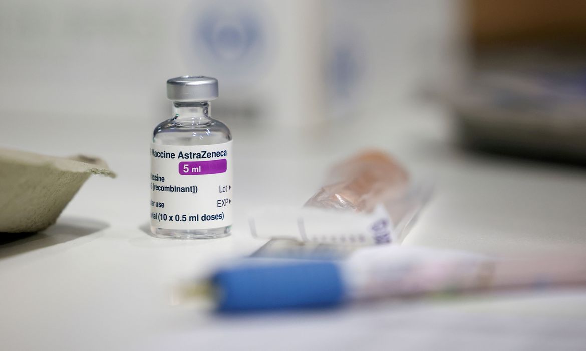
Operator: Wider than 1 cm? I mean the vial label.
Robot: Yes.
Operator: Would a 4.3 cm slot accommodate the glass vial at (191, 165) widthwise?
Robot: Yes.
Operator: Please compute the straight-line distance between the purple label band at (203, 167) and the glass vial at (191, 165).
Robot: approx 0.3 cm
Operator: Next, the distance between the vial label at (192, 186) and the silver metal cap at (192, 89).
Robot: Just about 2.6 cm.
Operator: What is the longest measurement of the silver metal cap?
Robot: 1.3 cm or so.
